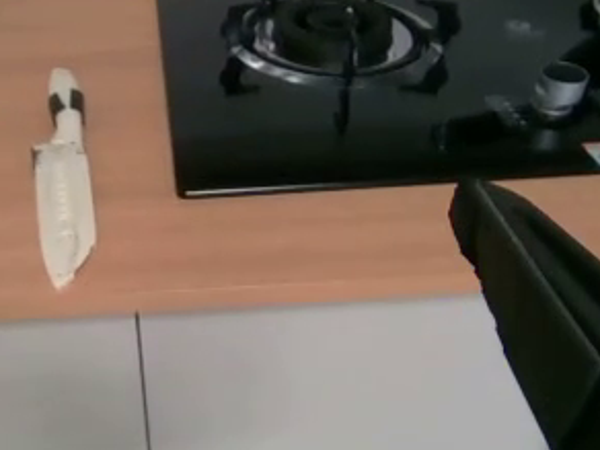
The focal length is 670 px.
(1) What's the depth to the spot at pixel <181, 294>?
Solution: 0.413 m
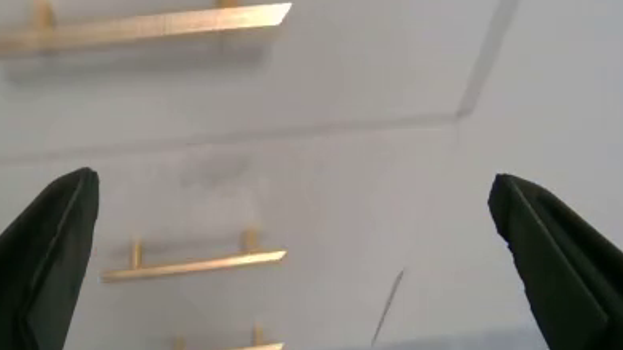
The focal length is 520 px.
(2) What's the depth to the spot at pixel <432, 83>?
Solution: 0.322 m
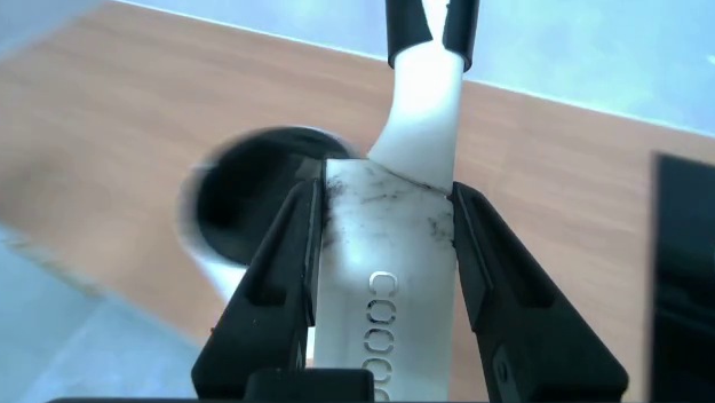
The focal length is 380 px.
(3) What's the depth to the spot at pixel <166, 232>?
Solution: 0.536 m
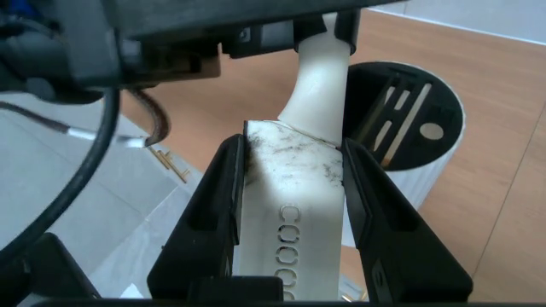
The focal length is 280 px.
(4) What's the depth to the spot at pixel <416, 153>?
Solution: 0.245 m
